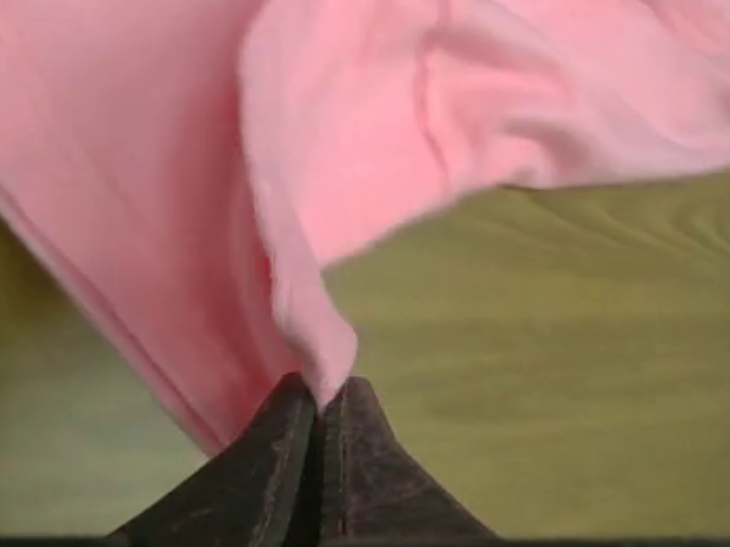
**Question:** checking depth order, pixel [312, 28] or pixel [442, 62] nearer the camera?
[A] pixel [442, 62]
[B] pixel [312, 28]
**Answer:** B

**Question:** Next: pixel [497, 152] or pixel [724, 386], which is closer to the camera?
[A] pixel [497, 152]
[B] pixel [724, 386]
**Answer:** A

**Question:** When you look at this photo, can you tell me which of the two, pixel [438, 226] or pixel [64, 72], is positioned farther away from the camera that took it?
[A] pixel [64, 72]
[B] pixel [438, 226]
**Answer:** B

**Question:** I'd like the distance from the camera to pixel [133, 278].
[A] 12.5cm
[B] 18.3cm
[C] 26.8cm
**Answer:** B

**Question:** What's the spatial distance between pixel [64, 72] and pixel [312, 28]?
[A] 11.0cm
[B] 6.7cm
**Answer:** B

**Question:** how far is pixel [497, 152] from pixel [442, 62] in real life
[A] 2.1cm
[B] 1.2cm
[C] 3.7cm
**Answer:** C

